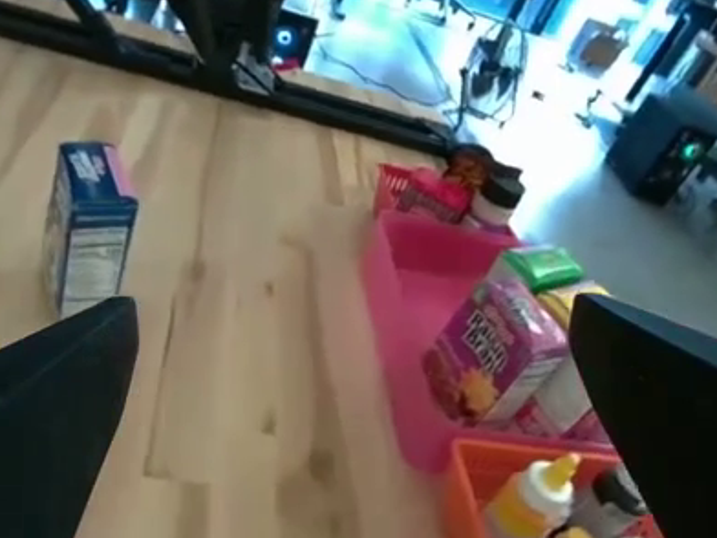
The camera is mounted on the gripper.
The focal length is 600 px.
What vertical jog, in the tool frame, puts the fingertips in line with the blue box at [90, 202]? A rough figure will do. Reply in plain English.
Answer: Go 6 cm down.
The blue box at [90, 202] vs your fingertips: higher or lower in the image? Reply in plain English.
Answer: In the image, the blue box at [90, 202] appears higher than the fingertips.
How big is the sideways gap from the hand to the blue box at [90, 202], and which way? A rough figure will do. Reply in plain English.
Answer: About 15 cm left.
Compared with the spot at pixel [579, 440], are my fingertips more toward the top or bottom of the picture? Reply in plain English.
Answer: The fingertips are closer to the top edge than the spot at pixel [579, 440].
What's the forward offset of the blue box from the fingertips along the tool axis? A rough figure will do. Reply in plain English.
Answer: I'd say 27 cm.
